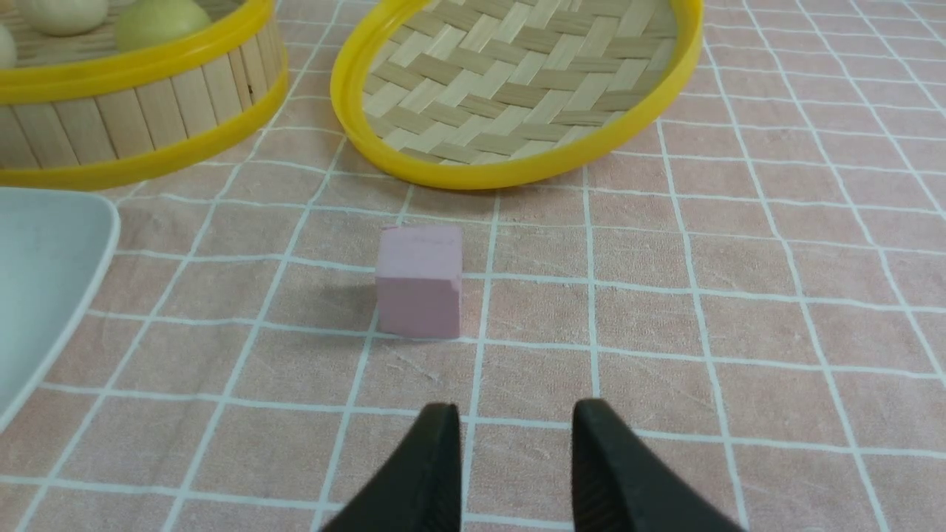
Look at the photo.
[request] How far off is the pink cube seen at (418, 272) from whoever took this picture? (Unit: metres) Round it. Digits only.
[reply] 0.26
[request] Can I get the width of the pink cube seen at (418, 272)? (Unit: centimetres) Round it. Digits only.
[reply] 3
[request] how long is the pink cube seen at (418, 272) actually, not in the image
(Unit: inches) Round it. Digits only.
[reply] 2
